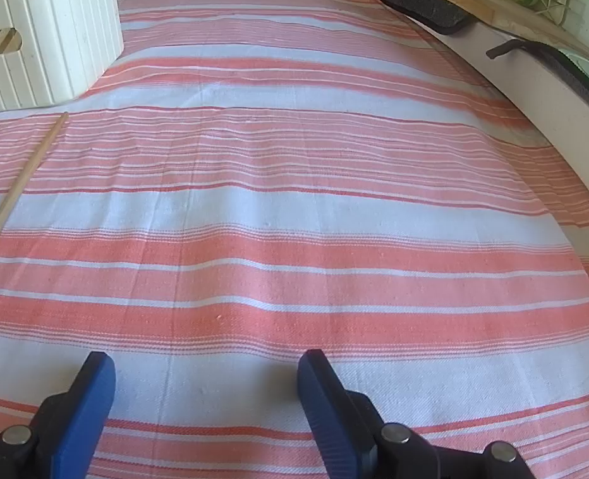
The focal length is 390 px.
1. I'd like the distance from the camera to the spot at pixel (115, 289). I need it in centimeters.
Roughly 13.4 cm.
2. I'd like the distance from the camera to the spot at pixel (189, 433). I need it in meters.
Roughly 0.103 m.
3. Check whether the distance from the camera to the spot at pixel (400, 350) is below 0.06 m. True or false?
False.
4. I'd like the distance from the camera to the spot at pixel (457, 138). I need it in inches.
Roughly 9.5 in.
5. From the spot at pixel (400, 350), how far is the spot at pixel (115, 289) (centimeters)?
Roughly 10.8 cm.
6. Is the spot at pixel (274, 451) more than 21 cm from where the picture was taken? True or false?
False.
